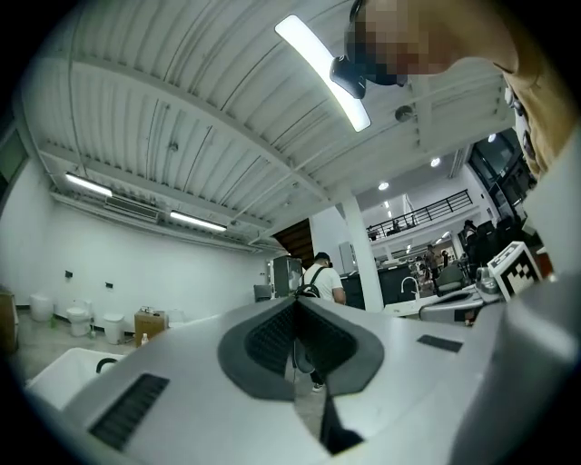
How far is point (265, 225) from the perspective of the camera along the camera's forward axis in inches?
130.89

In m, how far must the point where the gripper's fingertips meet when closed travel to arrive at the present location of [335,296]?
1.336

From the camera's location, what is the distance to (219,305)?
320.9cm

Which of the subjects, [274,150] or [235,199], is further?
[235,199]

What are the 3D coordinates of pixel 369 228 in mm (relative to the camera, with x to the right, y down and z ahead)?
(4414, -160, 7388)

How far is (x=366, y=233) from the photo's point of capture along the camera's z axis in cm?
196.5

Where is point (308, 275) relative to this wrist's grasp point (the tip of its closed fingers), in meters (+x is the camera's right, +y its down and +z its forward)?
(0.151, 0.441, 1.367)

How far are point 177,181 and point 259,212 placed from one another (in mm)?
1722

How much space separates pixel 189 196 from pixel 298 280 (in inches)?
115.48

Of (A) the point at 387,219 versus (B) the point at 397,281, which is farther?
(A) the point at 387,219

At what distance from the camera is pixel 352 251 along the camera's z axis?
343.4 centimetres

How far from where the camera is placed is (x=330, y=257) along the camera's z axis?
2956 mm

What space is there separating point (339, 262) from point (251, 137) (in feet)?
10.162

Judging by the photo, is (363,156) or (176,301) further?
(176,301)

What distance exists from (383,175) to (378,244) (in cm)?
600.4

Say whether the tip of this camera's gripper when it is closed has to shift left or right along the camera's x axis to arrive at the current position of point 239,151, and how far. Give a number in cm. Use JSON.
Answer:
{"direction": "left", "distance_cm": 73.2}

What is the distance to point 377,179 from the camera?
6.413 feet

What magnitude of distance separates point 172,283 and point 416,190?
11109 mm

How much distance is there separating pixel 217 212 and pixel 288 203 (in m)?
1.437

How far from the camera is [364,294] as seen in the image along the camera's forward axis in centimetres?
167.8

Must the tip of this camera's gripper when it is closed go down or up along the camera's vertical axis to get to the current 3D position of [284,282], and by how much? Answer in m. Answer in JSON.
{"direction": "down", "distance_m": 1.133}

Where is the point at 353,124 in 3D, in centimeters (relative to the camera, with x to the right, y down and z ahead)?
(58.4, -104.3, 108.4)

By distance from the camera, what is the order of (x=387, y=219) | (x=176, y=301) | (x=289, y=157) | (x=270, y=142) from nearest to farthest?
1. (x=270, y=142)
2. (x=289, y=157)
3. (x=176, y=301)
4. (x=387, y=219)

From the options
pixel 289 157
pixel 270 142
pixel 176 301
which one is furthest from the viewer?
pixel 176 301

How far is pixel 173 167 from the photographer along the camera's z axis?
1.572 metres

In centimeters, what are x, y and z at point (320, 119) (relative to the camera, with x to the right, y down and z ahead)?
(30.9, -128.4, 130.5)

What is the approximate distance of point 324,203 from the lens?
2523 mm
